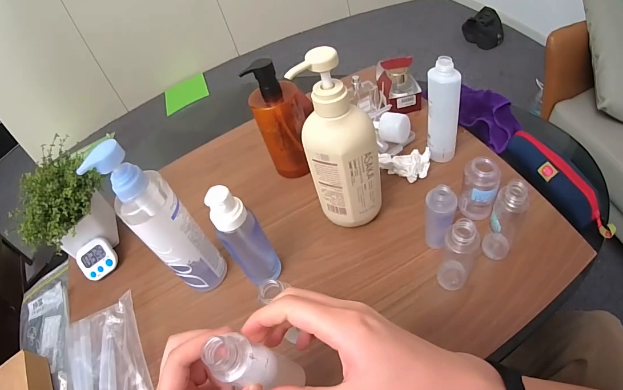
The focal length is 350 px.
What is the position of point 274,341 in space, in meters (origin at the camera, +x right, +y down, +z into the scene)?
(-0.030, 0.121, 0.273)

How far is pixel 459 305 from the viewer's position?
36.8 centimetres

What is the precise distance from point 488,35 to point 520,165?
201.6cm

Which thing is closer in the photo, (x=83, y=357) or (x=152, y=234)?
(x=152, y=234)

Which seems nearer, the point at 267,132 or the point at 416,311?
the point at 416,311

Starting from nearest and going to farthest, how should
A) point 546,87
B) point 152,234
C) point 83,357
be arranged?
point 152,234, point 83,357, point 546,87

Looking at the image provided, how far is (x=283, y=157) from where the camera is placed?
1.743 ft

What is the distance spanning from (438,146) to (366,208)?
0.16 metres

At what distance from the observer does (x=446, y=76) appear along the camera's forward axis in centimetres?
41.3

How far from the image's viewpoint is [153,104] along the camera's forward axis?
2.29 metres

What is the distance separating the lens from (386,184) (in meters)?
0.51

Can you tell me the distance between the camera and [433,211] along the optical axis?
0.37m

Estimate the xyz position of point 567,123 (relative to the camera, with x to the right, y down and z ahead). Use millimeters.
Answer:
(825, -249, 892)

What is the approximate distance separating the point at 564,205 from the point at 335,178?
13.61 inches

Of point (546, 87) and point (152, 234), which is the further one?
point (546, 87)

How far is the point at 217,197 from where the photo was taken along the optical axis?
13.33 inches

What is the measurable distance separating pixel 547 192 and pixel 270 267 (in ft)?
1.37

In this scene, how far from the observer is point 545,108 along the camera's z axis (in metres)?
0.97

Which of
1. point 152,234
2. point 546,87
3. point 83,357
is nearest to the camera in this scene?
point 152,234

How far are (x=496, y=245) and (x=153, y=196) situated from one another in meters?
0.41

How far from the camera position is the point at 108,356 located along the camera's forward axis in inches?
15.88

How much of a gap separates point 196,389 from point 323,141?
0.860ft

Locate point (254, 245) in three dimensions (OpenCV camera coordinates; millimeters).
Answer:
(-65, 58, 396)
